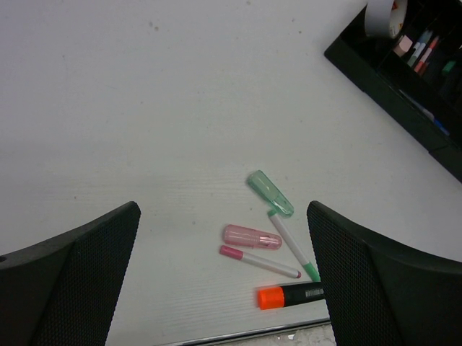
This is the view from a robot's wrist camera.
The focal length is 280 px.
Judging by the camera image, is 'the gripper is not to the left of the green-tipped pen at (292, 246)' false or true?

false

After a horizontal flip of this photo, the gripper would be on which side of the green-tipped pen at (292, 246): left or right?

right

